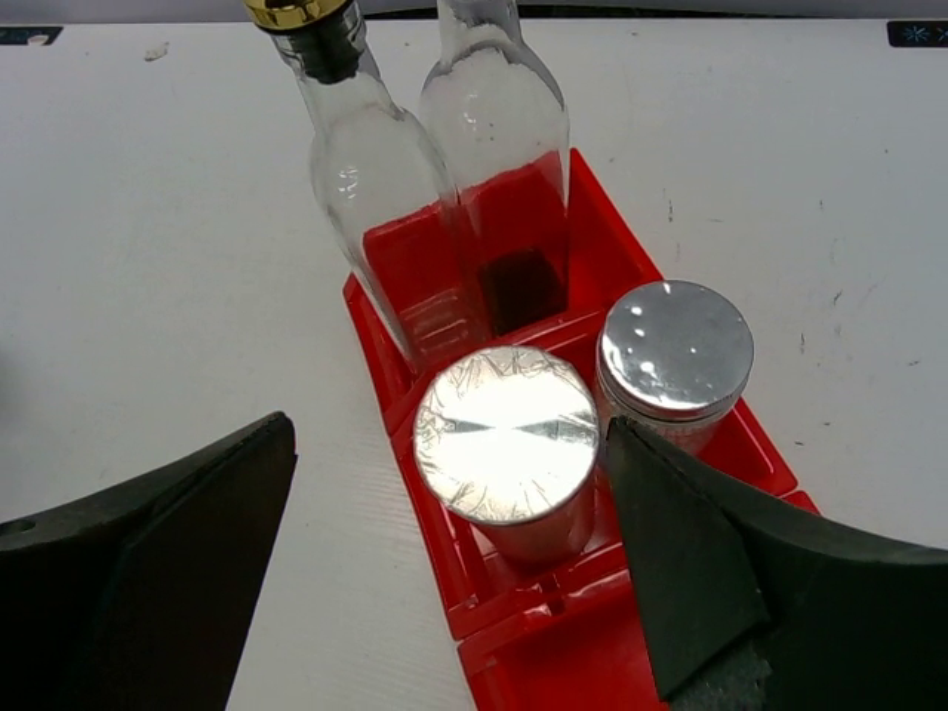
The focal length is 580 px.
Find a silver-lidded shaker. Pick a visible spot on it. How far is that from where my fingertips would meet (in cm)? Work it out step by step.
Where the fingertips would meet: pixel (450, 428), depth ~ 14.9 cm
Silver-lidded shaker: pixel (505, 421), depth ~ 21.3 cm
Ahead = object depth - fingertip depth = 21.3 - 14.9 = 6.4 cm
Right of the fingertips ~ 1.8 cm
Down from the fingertips ~ 0.4 cm
Total distance = sqrt(ahead**2 + right**2 + down**2) = sqrt(6.4**2 + 1.8**2 + 0.4**2) = 6.7 cm
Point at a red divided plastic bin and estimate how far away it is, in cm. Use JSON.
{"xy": [560, 608], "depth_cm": 25.5}
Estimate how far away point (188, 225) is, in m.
0.504
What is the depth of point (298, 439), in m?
0.396
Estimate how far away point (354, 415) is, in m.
0.397
